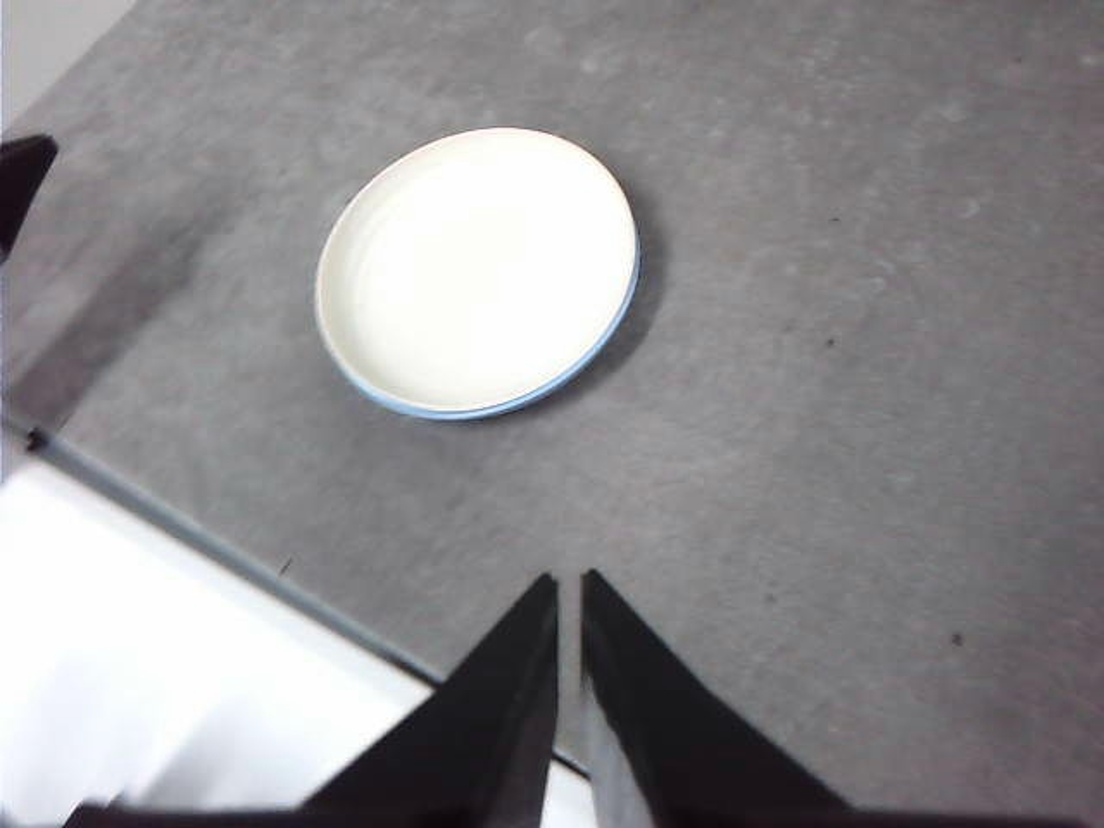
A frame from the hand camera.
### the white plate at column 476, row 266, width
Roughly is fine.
21 centimeters.

